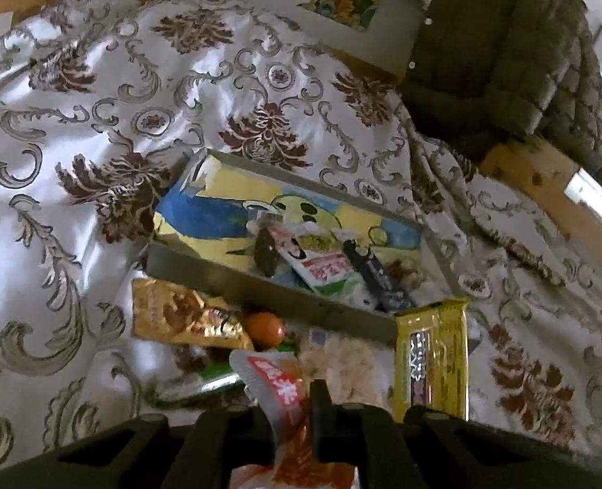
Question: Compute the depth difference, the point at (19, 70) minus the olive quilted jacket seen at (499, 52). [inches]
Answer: -15.5 in

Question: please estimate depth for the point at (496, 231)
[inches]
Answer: 25.0 in

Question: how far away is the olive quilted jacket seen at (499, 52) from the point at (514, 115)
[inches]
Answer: 7.6 in

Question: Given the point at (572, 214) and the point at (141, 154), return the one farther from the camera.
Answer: the point at (572, 214)

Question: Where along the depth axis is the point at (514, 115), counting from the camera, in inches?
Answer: 29.5 in

